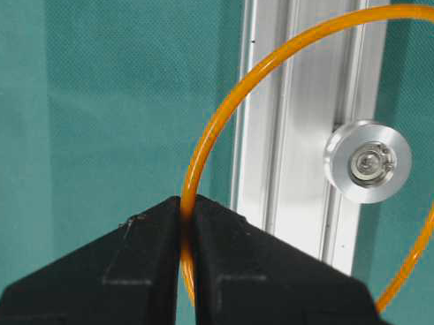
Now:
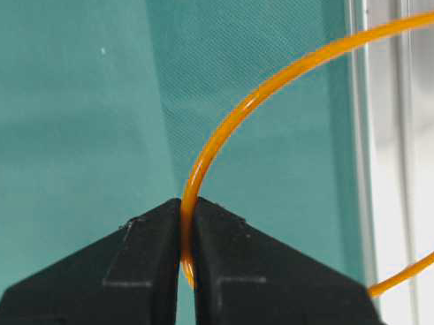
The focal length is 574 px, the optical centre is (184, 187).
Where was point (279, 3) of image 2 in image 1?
[178, 17]
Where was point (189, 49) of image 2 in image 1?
[83, 45]
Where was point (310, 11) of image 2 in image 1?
[207, 30]
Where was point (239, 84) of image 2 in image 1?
[129, 89]
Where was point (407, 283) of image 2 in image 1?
hidden
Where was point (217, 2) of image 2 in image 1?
[116, 4]
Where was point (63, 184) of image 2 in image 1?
out of view
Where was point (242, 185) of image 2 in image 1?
[120, 188]
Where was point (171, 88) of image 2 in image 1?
[60, 81]
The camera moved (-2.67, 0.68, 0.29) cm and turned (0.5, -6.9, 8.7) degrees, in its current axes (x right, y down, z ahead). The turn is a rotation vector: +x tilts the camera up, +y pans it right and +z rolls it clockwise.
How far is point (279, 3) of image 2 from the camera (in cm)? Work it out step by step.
In image 1: (178, 17)
Lens distortion: small
Corrected for the turn = (178, 17) rotated by (-0.5, 6.9, -8.7) degrees = (222, 19)
Parallax in x = 222 − 279 = -57 px
Pixels from centre = 222 − 184 = 38 px
Depth = (focal length × move right − pixels from centre × move ahead) / parallax = (574 × (-2.67) − 38 × 0.29) / (-57) = (-1532.58 − 11.02) / (-57) = -1543.6 / (-57) = 27.1 cm
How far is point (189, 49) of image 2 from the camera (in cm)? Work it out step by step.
In image 1: (83, 45)
Lens distortion: small
Corrected for the turn = (83, 45) rotated by (-0.5, 6.9, -8.7) degrees = (134, 64)
Parallax in x = 134 − 189 = -55 px
Pixels from centre = 134 − 184 = -50 px
Depth = (focal length × move right − pixels from centre × move ahead) / parallax = (574 × (-2.67) − (-50) × 0.29) / (-55) = (-1532.58 − (-14.5)) / (-55) = -1518.08 / (-55) = 27.6 cm
